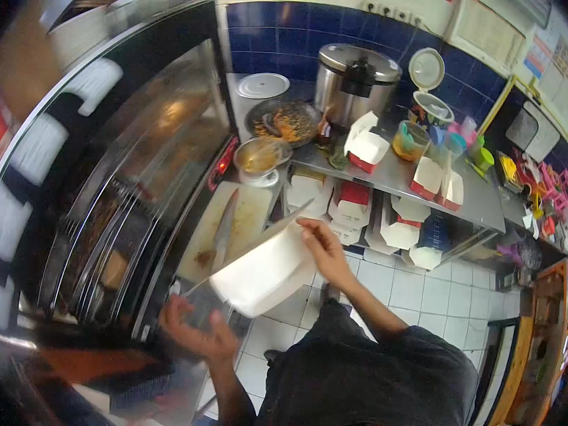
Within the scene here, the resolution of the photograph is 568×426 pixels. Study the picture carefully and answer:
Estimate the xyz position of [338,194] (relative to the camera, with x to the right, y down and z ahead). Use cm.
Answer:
(37.1, -12.5, 144.8)

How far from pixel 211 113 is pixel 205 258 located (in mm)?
483

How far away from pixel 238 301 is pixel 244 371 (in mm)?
1202

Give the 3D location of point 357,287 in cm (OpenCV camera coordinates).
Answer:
(13.0, 13.2, 35.6)

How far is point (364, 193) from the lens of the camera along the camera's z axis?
134.8cm

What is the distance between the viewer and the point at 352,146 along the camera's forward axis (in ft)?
2.652

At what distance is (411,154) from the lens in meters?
0.905

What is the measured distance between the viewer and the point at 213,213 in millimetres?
749

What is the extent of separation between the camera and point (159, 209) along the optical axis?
0.580 m

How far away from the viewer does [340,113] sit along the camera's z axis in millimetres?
929

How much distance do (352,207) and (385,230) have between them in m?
0.304

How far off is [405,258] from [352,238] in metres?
0.442

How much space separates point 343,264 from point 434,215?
1.266m

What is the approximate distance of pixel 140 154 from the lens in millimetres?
509

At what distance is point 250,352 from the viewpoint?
1223mm

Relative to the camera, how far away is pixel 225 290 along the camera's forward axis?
1.251ft

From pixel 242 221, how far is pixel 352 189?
896 mm

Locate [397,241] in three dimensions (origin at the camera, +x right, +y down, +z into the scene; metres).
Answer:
(0.719, 0.185, 1.251)
